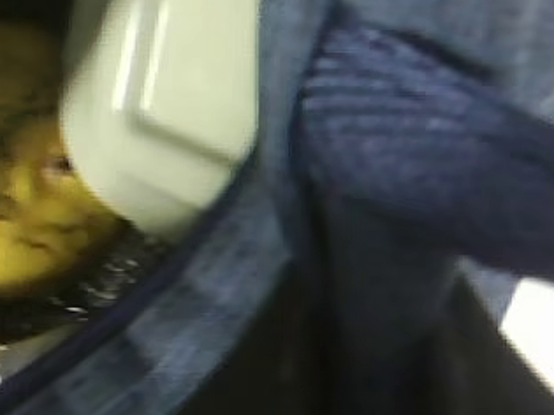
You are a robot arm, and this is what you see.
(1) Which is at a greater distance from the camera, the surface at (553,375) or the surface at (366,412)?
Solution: the surface at (553,375)
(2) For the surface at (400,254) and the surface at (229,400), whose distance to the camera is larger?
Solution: the surface at (400,254)
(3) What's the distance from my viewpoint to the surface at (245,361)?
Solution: 92 millimeters
